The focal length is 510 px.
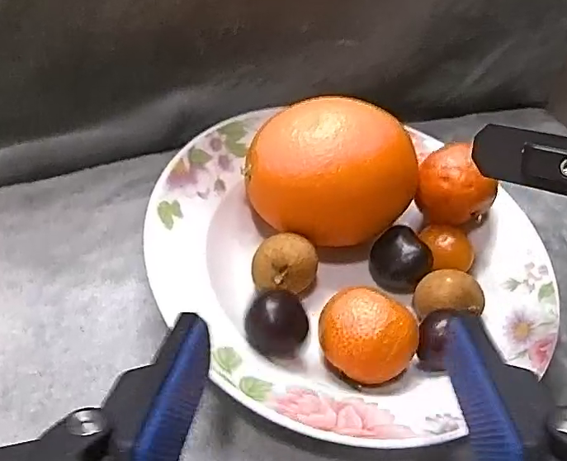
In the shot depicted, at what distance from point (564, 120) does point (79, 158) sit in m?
0.464

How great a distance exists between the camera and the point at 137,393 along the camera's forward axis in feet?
0.290

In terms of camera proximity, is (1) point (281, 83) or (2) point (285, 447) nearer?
(2) point (285, 447)

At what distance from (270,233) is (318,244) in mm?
27

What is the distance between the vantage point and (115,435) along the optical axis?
7.7cm

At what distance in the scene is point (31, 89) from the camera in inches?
8.04

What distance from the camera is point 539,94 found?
0.371m

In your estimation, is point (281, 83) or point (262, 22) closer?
point (262, 22)

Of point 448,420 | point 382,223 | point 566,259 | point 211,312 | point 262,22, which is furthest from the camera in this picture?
point 566,259

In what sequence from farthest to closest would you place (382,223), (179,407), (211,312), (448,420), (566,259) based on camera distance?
(566,259)
(382,223)
(211,312)
(448,420)
(179,407)

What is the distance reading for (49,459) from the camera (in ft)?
0.226

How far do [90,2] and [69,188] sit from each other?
0.088 metres

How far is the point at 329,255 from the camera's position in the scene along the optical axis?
230 mm

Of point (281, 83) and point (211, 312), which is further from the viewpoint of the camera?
point (281, 83)

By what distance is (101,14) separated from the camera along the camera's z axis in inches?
7.56

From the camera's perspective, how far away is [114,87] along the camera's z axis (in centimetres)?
22.8

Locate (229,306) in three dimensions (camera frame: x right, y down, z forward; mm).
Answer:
(-21, 29, 191)

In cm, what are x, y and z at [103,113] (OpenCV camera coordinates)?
(-9.1, -5.7, 23.8)

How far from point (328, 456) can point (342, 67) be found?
0.676 ft

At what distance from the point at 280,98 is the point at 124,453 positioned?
233 millimetres

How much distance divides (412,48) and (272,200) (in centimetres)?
15.1

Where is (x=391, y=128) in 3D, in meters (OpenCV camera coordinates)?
(0.045, -0.042, 0.205)

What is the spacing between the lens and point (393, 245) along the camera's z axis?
0.215 meters
